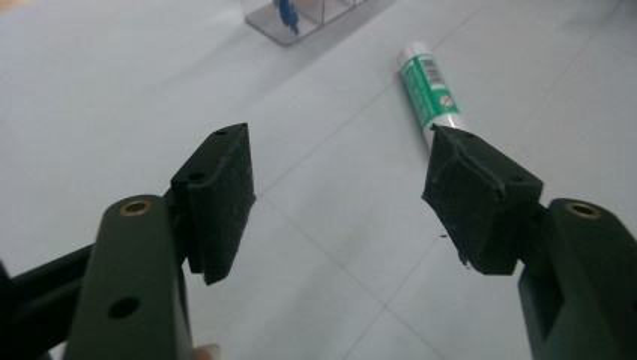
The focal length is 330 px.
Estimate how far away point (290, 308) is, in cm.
16.2
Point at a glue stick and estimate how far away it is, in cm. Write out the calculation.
Location: (430, 90)
Edge pixels: (409, 101), (447, 84)
Size in the image = √((447 - 409)² + (101 - 84)²) = 42 px
Actual size ≈ 2.7 cm
Distance from the camera = focal length · actual size / size in the image = 330 · 2.7 / 42 = 21.2 cm
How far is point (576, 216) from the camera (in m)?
0.071
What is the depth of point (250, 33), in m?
0.274
